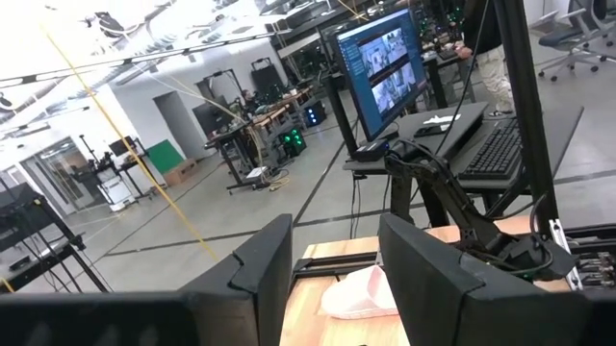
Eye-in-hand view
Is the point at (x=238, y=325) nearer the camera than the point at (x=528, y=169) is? Yep
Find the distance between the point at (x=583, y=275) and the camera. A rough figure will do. About 72cm.
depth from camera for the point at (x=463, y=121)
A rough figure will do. Estimated at 129cm.
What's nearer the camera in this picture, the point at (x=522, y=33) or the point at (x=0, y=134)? It's the point at (x=522, y=33).
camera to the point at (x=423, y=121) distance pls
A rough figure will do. I'd estimate 143cm.
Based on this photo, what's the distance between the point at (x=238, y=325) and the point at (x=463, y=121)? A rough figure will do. Somewhere around 142cm.
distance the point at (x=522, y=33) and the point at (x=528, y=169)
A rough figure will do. Close to 28cm.
